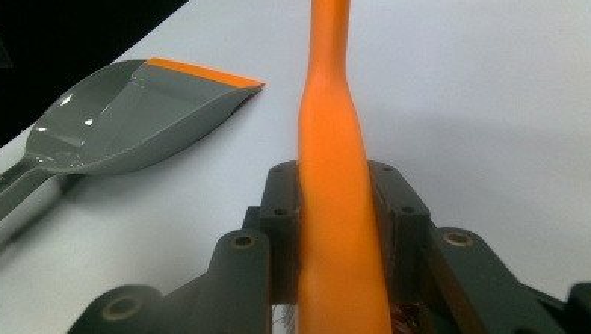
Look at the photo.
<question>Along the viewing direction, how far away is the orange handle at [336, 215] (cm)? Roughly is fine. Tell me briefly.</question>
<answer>The range from the camera to the orange handle at [336, 215] is 8 centimeters.</answer>
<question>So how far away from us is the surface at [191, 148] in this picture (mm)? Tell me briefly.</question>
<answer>The range from the camera to the surface at [191, 148] is 239 millimeters.</answer>
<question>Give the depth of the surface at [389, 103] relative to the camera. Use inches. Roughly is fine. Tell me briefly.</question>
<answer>Relative to the camera, the surface at [389, 103] sits at a depth of 8 inches.</answer>
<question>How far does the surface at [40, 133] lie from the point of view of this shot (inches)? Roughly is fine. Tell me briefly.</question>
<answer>In this image, the depth of the surface at [40, 133] is roughly 10 inches.</answer>
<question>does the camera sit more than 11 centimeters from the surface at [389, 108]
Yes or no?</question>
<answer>Yes.</answer>
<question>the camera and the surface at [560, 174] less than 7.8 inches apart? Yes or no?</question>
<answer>Yes.</answer>
